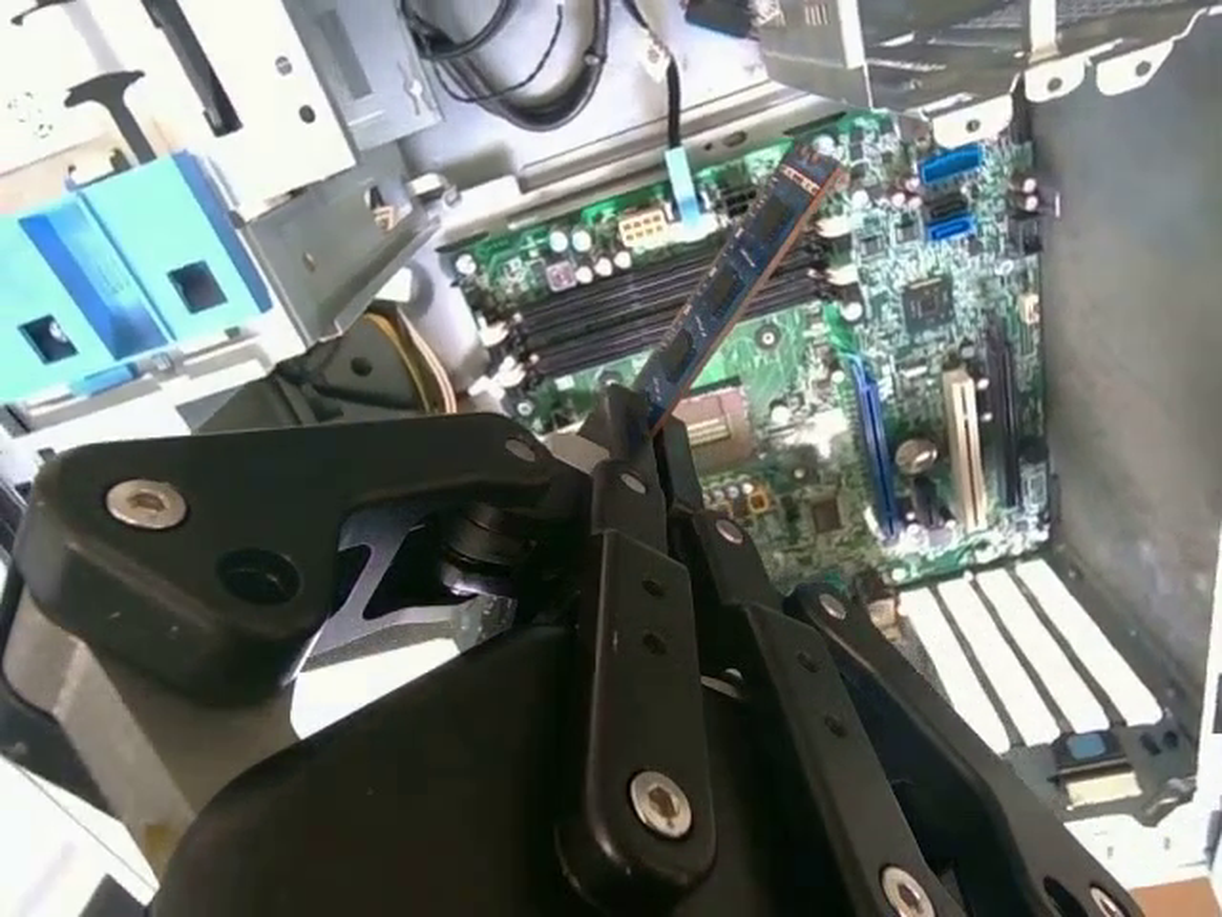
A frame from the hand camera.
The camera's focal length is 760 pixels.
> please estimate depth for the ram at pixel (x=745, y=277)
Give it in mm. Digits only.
140
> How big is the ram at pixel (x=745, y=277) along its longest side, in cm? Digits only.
5.5
